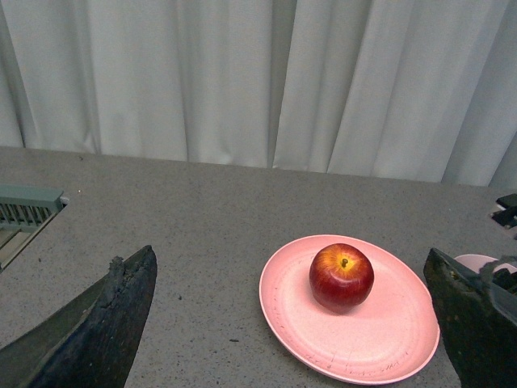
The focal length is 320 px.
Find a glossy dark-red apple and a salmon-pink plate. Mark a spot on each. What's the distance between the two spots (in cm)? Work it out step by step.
Glossy dark-red apple: pixel (341, 277), depth ~ 38.1 cm
Salmon-pink plate: pixel (363, 343), depth ~ 37.9 cm
Gap across the image ~ 8.3 cm
Depth gap = 38.1 - 37.9 = 0.2 cm
Straight-line distance = sqrt(gap across the image**2 + depth gap**2) = sqrt(8.3**2 + 0.2**2) = 8.3 cm
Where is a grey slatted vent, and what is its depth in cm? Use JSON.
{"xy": [28, 208], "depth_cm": 60.5}
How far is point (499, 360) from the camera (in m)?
0.072
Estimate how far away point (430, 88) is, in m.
0.625
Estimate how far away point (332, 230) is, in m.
0.565
